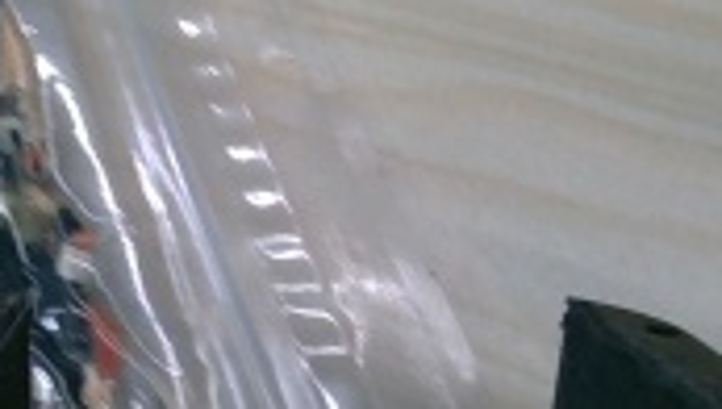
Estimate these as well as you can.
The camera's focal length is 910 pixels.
From this vantage point, how far off is point (x=653, y=327)? Round it. Write numbers in words.
Answer:
Nine centimetres.
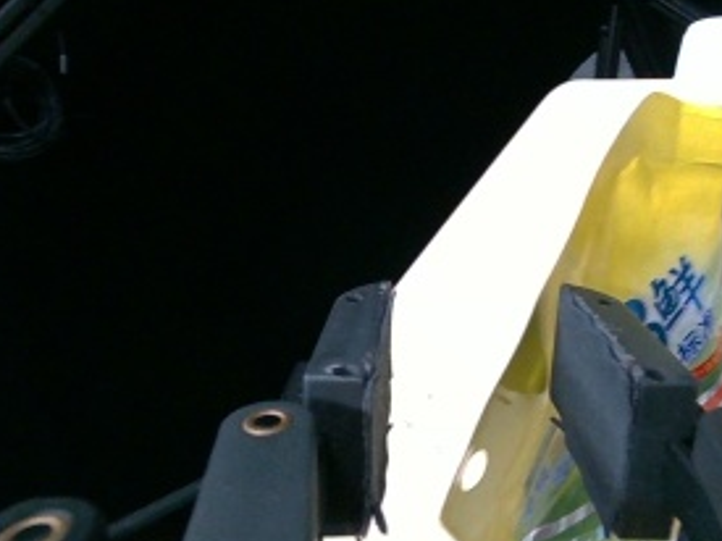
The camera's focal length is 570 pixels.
From this vantage point, how far off is point (x=40, y=455)? Round it. Write numbers in words.
Answer:
Ninety-seven centimetres.
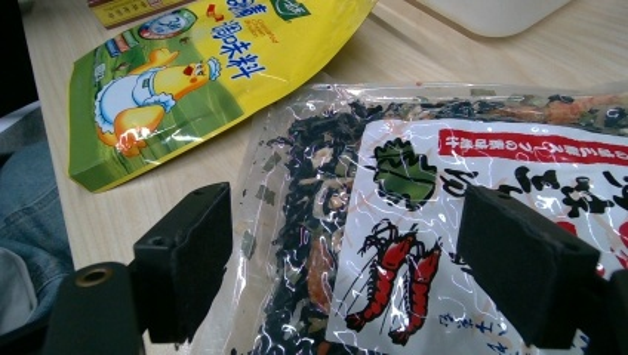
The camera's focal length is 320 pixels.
From this vantage point, how far off is point (x=479, y=126)? Round it. Write numbers in words.
Answer:
Fourteen centimetres.
